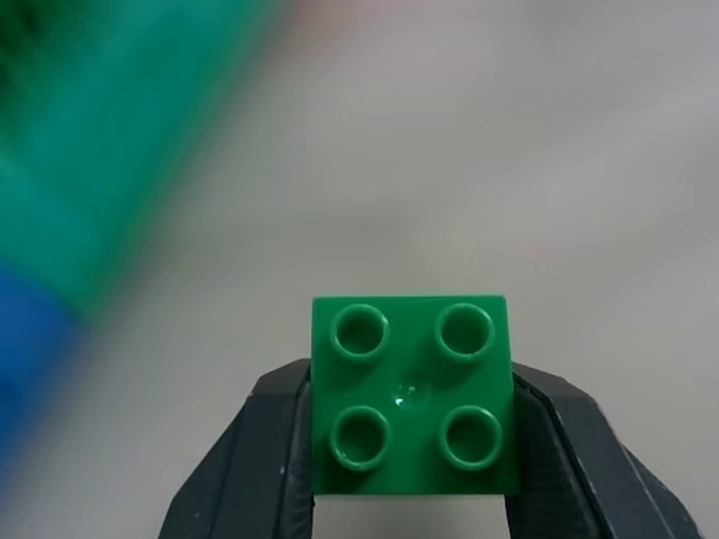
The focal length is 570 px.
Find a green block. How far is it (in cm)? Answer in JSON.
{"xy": [411, 371], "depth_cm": 8.9}
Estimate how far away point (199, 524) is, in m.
0.06
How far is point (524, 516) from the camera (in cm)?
8.3
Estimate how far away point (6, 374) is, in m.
0.11
